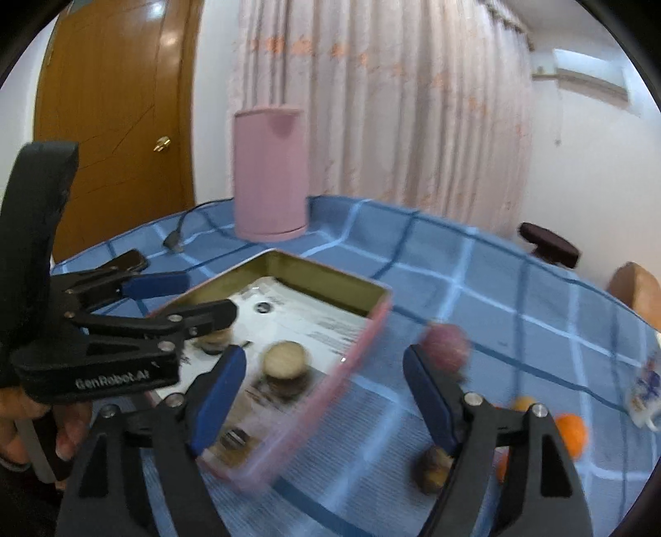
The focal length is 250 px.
Question: Please tell me the depth of point (178, 235) as seen from the camera.
A. 14.8 inches
B. 25.5 inches
C. 8.6 inches
Answer: A

Question: Estimate how far from the lens point (291, 125) is.
A. 20.3 inches
B. 13.1 inches
Answer: B

Question: what is distance of point (274, 222) to the camera
A. 71.6 inches
B. 43.3 inches
C. 15.8 inches
D. 26.2 inches
Answer: C

Question: From the camera, how far is point (281, 148)?
A. 24.6 inches
B. 13.6 inches
Answer: B

Question: i need the depth for point (224, 264)
A. 13.3 inches
B. 7.0 inches
Answer: A

Question: How far off is point (217, 129) from whoever took this picture?
A. 16.1 inches
B. 33.1 inches
Answer: B

Question: Guess how far point (267, 417) is from the lens.
A. 10.0 inches
B. 6.2 inches
Answer: B

Question: Distance between point (291, 125) and point (267, 417) please
A. 14.8 inches
B. 22.4 inches
Answer: A

